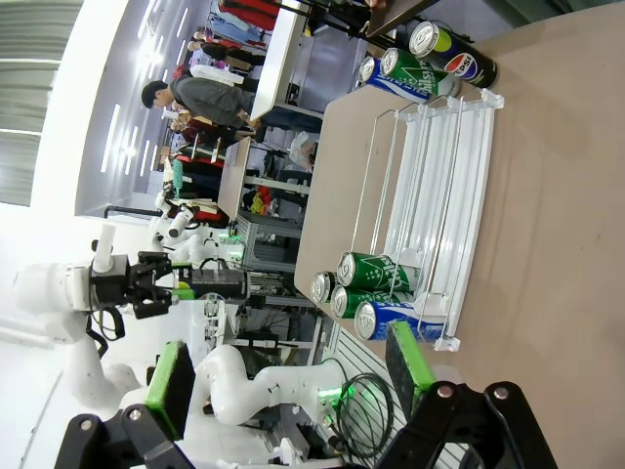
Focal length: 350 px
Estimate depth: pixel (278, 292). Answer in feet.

9.8

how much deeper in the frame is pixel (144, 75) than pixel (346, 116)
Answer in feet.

10.9

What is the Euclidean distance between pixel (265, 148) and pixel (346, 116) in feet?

10.8

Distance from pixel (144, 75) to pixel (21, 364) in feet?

13.3

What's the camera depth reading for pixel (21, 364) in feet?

9.3

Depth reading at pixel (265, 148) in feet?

13.3

